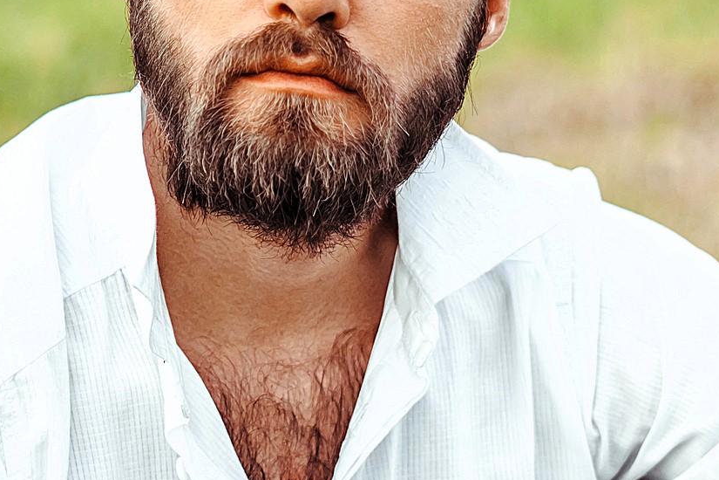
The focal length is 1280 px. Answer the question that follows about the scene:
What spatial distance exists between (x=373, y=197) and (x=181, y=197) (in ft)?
0.89

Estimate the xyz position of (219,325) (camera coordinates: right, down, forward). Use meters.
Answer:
(-0.21, 0.13, 1.93)

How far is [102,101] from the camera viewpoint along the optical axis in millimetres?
1950

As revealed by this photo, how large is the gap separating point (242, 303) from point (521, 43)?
5570 millimetres

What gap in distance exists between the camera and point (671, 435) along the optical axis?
1.98 metres

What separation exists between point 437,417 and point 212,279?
38 centimetres

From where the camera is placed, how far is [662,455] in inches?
79.3

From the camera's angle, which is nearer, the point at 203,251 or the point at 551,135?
the point at 203,251

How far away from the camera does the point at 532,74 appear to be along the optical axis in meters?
6.72

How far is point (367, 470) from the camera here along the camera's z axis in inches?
73.2

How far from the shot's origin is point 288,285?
76.6 inches

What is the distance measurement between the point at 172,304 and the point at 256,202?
25 cm

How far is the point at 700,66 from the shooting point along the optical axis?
650 cm

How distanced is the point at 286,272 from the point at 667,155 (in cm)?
372

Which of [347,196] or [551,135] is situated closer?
[347,196]

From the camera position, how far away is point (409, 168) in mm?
1881

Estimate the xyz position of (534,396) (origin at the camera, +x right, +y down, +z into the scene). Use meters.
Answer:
(0.26, 0.23, 1.97)

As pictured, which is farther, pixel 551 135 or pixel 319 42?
pixel 551 135

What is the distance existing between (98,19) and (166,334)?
278 inches

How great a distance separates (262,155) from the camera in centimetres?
174

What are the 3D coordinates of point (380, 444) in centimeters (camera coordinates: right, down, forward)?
(3, 29, 186)
